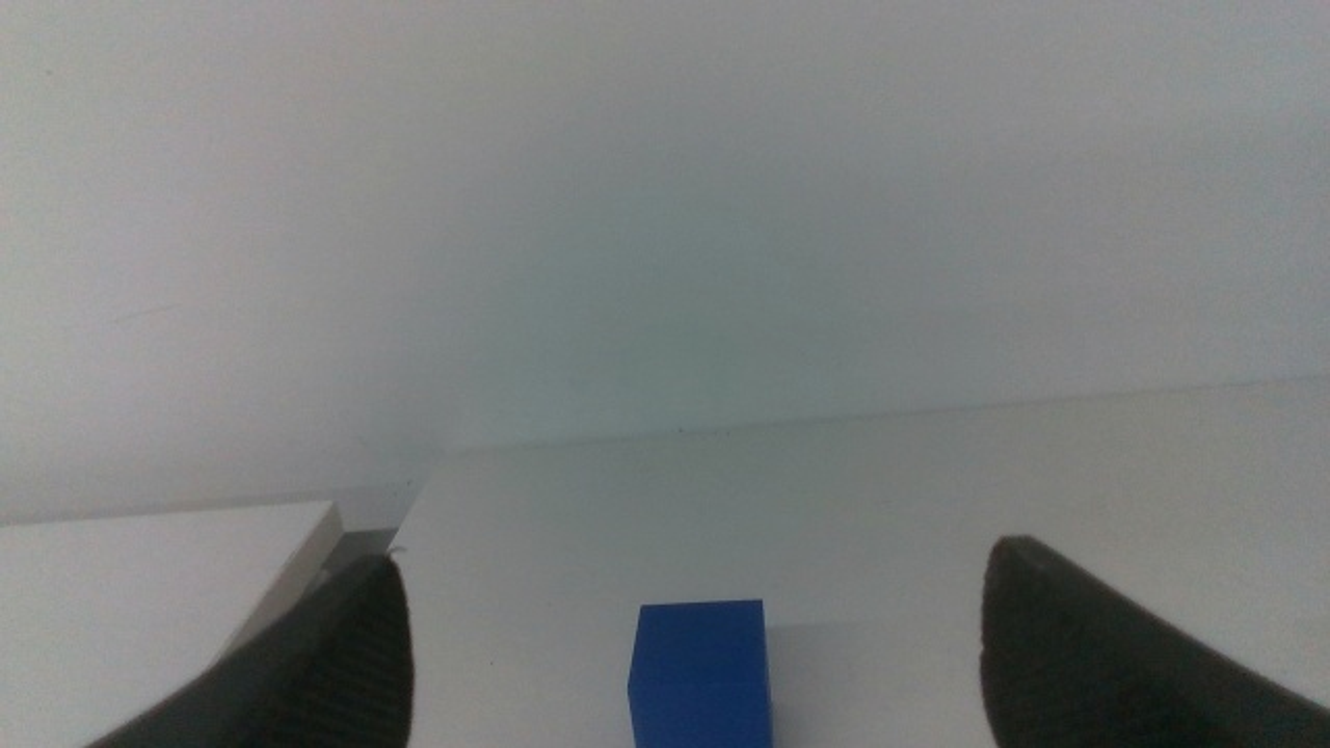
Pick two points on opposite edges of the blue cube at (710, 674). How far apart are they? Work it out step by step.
Physical span ≈ 5.0 cm
Edge pixels: (630, 674), (767, 674)
Span in the image = 767 - 630 = 137 px
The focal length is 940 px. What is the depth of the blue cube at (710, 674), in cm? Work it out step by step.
Distance from the camera = focal length × physical span / span in the image = 940 × 5.0 / 137 = 34.3 cm
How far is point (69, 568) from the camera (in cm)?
56.5
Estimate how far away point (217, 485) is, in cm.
67.8
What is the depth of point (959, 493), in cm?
53.7
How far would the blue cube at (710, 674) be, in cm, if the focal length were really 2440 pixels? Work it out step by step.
Distance from the camera = focal length × physical span / span in the image = 2440 × 5.0 / 137 = 89.1 cm
